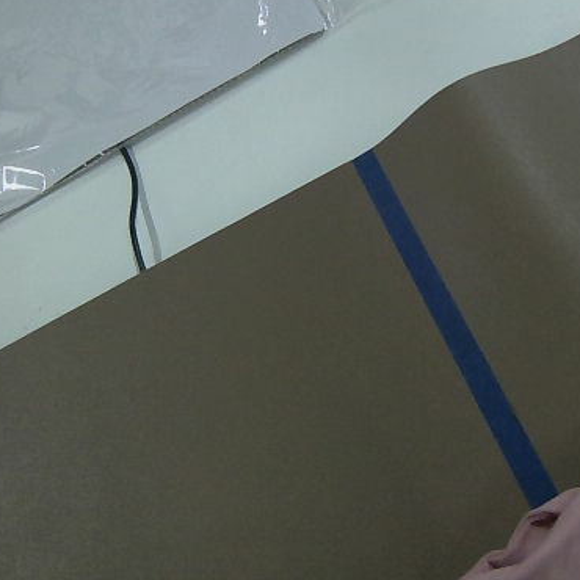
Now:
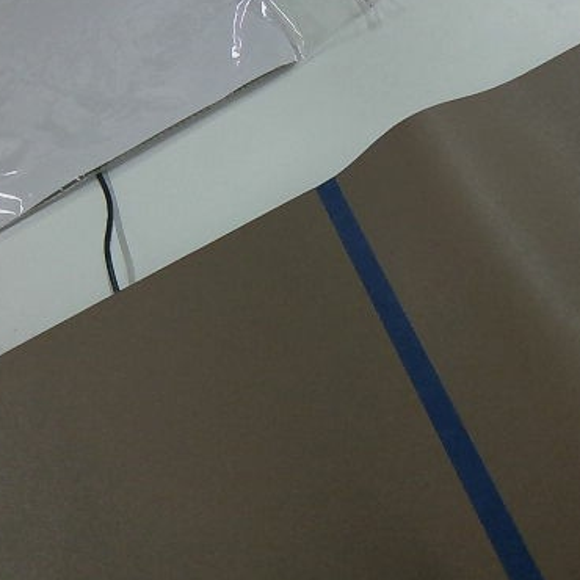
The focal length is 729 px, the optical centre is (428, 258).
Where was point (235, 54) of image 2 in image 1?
[262, 22]
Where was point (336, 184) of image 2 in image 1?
[373, 156]
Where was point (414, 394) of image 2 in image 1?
[461, 380]
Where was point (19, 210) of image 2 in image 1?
[42, 186]
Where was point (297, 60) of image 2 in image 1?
[326, 28]
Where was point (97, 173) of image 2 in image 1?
[121, 147]
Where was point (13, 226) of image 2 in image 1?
[36, 202]
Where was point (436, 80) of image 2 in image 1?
[473, 48]
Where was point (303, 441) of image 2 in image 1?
[343, 429]
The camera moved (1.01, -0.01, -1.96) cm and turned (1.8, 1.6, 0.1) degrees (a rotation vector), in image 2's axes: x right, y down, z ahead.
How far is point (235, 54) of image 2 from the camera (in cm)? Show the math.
Match in image 1: (262, 22)
Lens distortion: small
Corrected for the turn = (262, 22) rotated by (-1.8, -1.6, -0.1) degrees = (242, 46)
Parallax in y = 46 − 54 = -8 px, too small to triangulate
Depth by eye ≈ 53.6 cm
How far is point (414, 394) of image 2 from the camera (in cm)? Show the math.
Match in image 1: (461, 380)
Lens distortion: small
Corrected for the turn = (461, 380) rotated by (-1.8, -1.6, -0.1) degrees = (441, 404)
Parallax in x = 441 − 414 = 27 px
Pixels from centre = 441 − 428 = 13 px
Depth = (focal length × move right − pixels from centre × move ahead) ÷ parallax = (729 × 1.01 − 13 × (-1.96)) ÷ 27 = (736.29 − (-25.48)) ÷ 27 = 761.77 ÷ 27 = 28.2 cm
